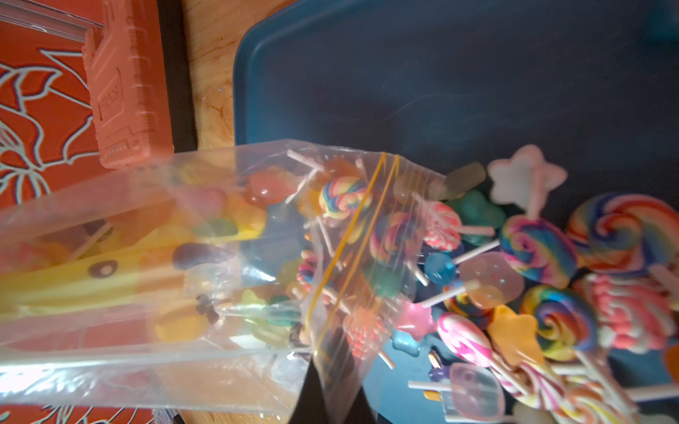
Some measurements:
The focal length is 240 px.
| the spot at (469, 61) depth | 11 centimeters |
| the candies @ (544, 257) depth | 9 centimeters |
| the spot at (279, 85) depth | 19 centimeters |
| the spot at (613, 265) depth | 8 centimeters |
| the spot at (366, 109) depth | 15 centimeters |
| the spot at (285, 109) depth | 19 centimeters |
